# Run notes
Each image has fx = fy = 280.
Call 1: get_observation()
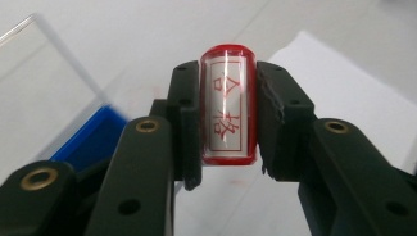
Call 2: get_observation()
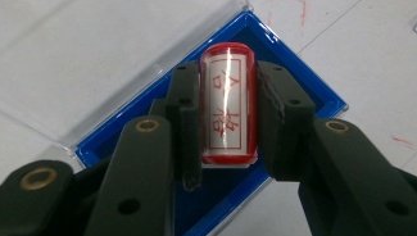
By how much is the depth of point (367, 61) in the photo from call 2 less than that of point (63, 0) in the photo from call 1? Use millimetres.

101

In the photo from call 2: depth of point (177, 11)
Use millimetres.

189

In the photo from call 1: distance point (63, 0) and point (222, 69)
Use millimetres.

252

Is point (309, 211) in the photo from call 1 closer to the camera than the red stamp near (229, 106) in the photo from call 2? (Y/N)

Y.

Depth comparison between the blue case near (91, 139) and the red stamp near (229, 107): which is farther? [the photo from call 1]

blue case

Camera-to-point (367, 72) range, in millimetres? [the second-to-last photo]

276

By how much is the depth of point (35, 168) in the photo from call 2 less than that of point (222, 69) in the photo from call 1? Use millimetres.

42

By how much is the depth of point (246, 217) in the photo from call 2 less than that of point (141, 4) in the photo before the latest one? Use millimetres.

125

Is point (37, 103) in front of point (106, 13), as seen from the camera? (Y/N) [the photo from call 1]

Y.

